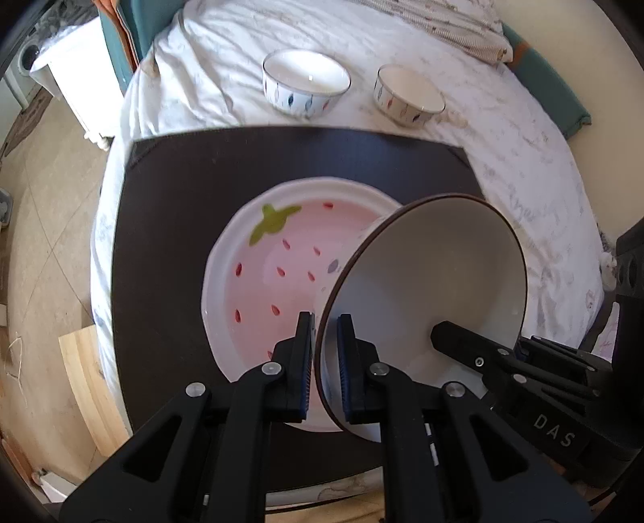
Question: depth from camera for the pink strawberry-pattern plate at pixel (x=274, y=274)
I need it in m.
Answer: about 0.197 m

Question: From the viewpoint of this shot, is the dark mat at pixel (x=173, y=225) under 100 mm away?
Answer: no

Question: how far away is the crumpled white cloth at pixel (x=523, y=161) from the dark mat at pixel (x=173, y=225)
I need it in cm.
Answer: about 64.7 cm

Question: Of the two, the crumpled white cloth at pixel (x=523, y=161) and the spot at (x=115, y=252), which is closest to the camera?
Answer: the spot at (x=115, y=252)

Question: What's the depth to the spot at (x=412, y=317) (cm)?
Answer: about 12.9 cm

